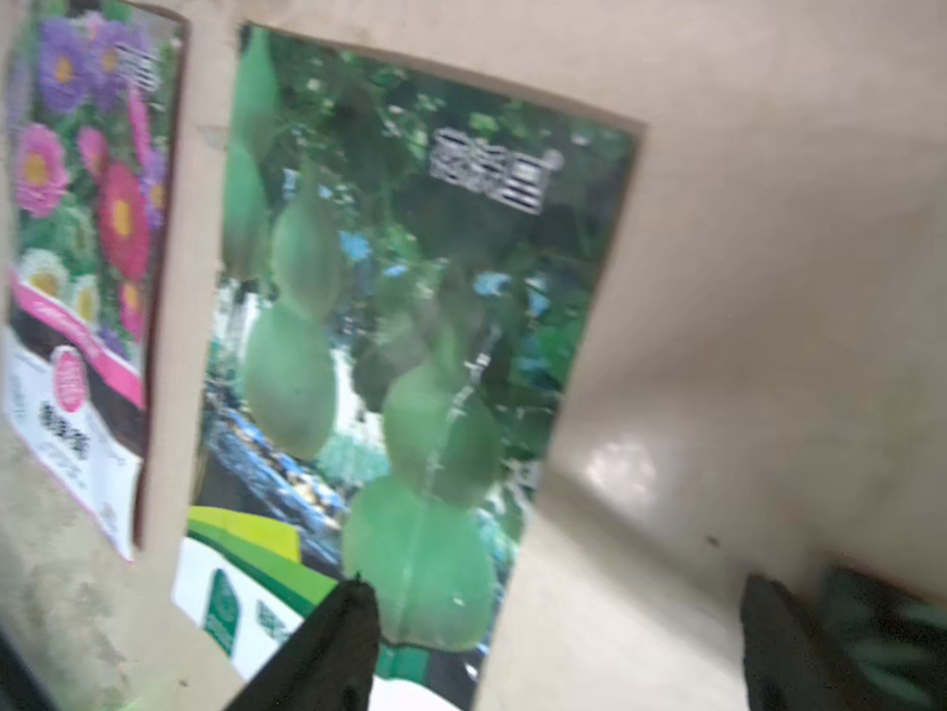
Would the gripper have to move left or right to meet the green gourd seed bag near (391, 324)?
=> left
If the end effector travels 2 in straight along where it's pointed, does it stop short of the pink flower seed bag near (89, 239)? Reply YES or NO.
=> YES.
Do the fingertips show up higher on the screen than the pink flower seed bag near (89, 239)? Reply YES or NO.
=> NO.
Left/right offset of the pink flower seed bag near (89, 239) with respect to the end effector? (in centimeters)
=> left: 16
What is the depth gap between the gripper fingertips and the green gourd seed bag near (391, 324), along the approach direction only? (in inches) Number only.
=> 2
